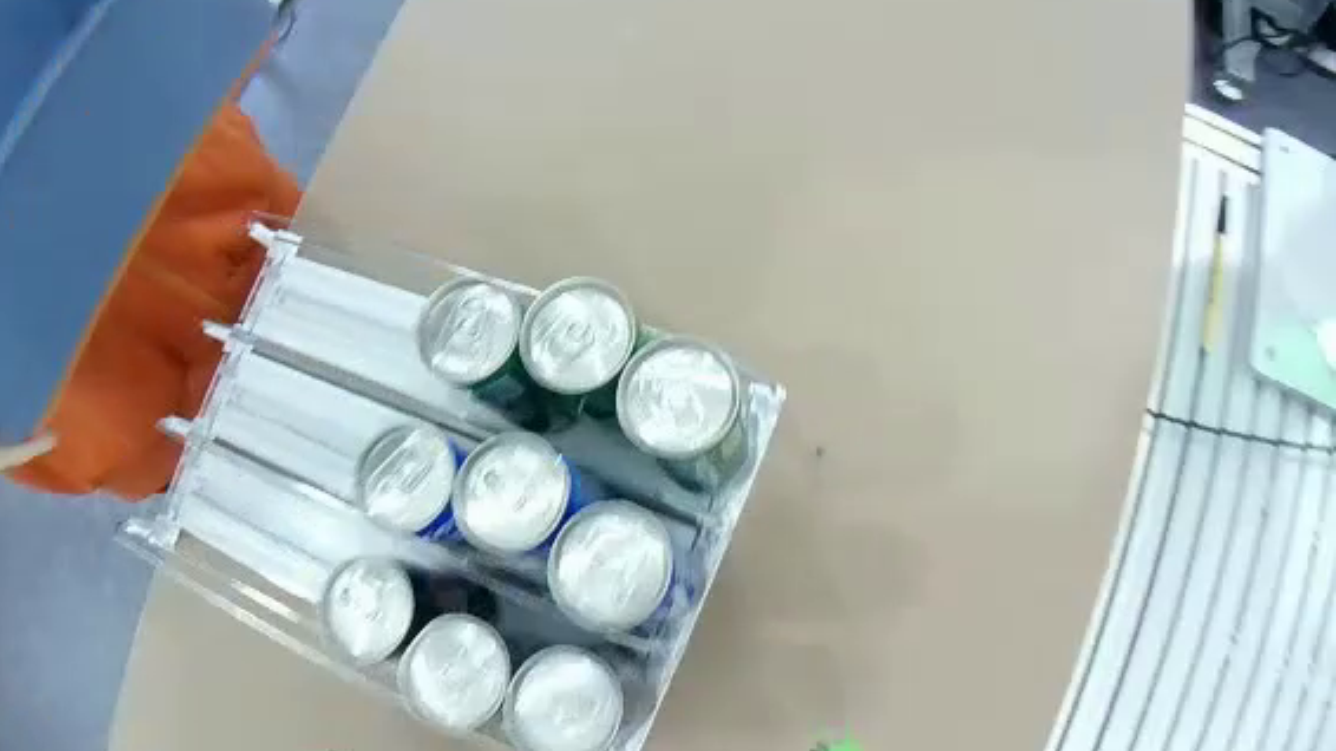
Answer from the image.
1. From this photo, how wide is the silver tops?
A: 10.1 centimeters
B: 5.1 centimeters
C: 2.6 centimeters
B
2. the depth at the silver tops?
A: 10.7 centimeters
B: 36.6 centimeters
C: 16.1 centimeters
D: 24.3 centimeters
B
